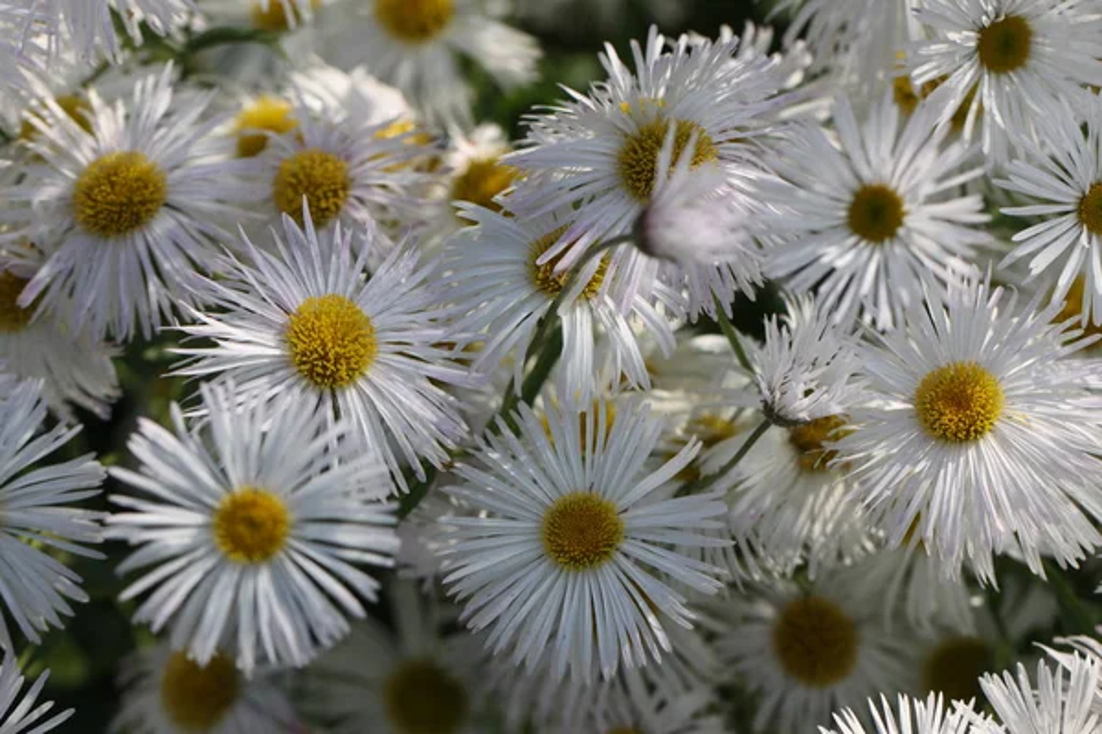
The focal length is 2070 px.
> open gripper how much for the flower disc floret located at (120, 193)?
1.4 cm
> Tell me the actual length of the white daisy flower located at (340, 338).
3.6 cm
> Could you estimate how far the white daisy flower located at (340, 338) is from the camera?
26.6 cm
> depth of the flower disc floret located at (120, 193)
29.1 cm
